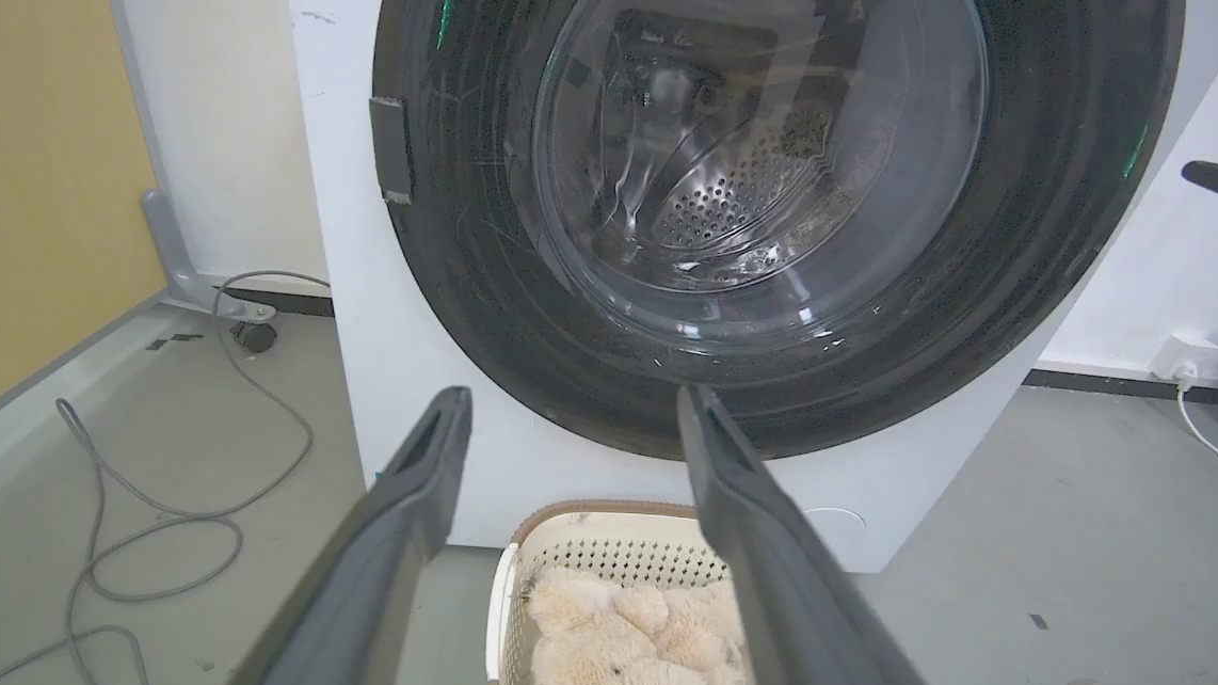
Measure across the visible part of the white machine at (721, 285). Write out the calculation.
Real size: about 55.5 cm
Opposite edges: (333, 285), (1075, 285)
Size in pixels = 1075 - 333 = 742 px
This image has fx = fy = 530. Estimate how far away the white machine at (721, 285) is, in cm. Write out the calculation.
Distance from the camera = focal length * real size / size in pixels = 530 * 55.5 / 742 = 39.6 cm
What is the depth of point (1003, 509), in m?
0.805
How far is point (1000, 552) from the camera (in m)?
0.735
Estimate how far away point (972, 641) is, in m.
0.616
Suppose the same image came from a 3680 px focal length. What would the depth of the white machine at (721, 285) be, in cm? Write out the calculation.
Distance from the camera = focal length * real size / size in pixels = 3680 * 55.5 / 742 = 275.3 cm
